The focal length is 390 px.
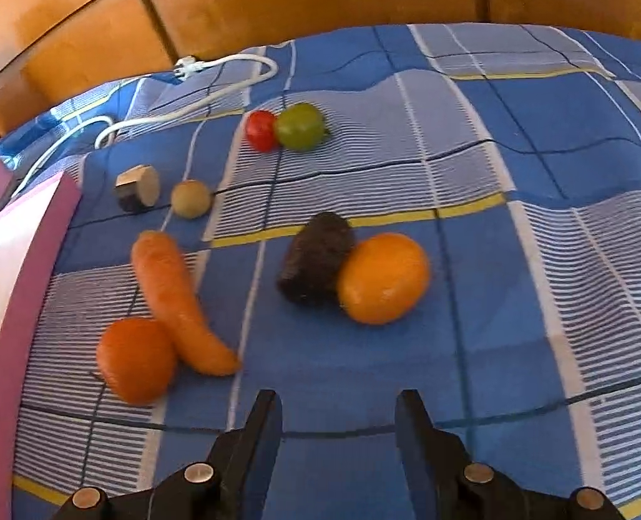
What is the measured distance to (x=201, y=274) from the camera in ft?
0.67

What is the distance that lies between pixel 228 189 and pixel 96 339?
127 mm

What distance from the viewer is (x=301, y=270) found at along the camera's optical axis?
0.15 metres

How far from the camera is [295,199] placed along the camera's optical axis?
0.23m

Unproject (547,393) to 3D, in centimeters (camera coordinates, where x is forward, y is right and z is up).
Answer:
(11.5, 8.2, -4.6)

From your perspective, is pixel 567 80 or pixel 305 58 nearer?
pixel 567 80

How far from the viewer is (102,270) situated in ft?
0.77

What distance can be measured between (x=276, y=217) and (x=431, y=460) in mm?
165

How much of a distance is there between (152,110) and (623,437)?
448 mm

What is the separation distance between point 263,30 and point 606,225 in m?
0.42

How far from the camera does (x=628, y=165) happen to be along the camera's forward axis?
0.577 ft

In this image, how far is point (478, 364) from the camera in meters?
0.13

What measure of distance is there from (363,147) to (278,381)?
0.521 ft

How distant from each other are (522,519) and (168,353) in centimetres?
14.3

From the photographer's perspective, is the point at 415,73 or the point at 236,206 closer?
the point at 236,206

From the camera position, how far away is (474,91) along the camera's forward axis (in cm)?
25.9

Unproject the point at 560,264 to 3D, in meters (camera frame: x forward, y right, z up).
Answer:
(0.150, 0.108, 0.000)

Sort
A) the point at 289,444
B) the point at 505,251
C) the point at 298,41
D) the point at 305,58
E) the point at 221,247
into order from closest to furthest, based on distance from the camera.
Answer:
the point at 289,444
the point at 505,251
the point at 221,247
the point at 305,58
the point at 298,41

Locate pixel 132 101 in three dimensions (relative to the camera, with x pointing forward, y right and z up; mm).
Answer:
(401, -228, 197)

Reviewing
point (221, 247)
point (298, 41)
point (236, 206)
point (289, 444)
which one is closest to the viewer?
point (289, 444)

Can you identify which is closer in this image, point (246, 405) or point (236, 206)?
point (246, 405)

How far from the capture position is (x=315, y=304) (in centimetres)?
17.2

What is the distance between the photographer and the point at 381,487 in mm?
113
